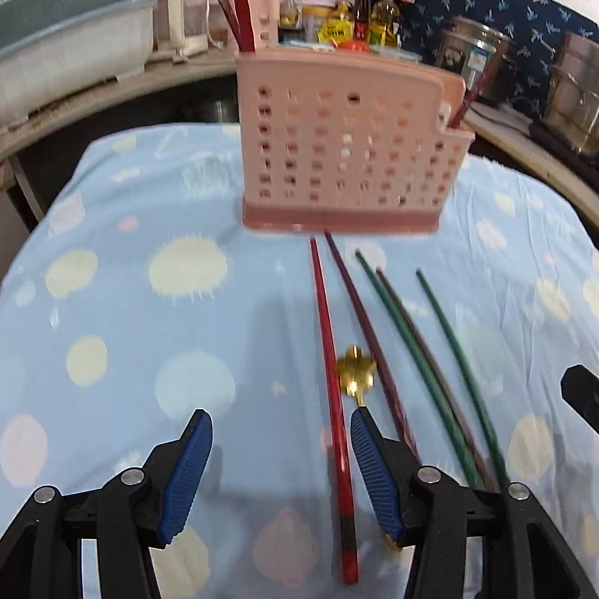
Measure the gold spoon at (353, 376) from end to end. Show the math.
Physical size ~ 2.8 cm
Opposite edges: (342, 392), (369, 355)
Size in pixels = sqrt((369 - 342)**2 + (392 - 355)**2) = 46 px
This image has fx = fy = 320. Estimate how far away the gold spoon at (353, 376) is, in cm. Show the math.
Depth = focal length * physical size / size in pixels = 320 * 2.8 / 46 = 19.5 cm
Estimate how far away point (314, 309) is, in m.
0.216
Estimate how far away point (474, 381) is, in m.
0.186
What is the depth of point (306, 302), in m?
0.219
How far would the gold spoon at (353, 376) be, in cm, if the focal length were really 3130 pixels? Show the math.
Depth = focal length * physical size / size in pixels = 3130 * 2.8 / 46 = 190.5 cm
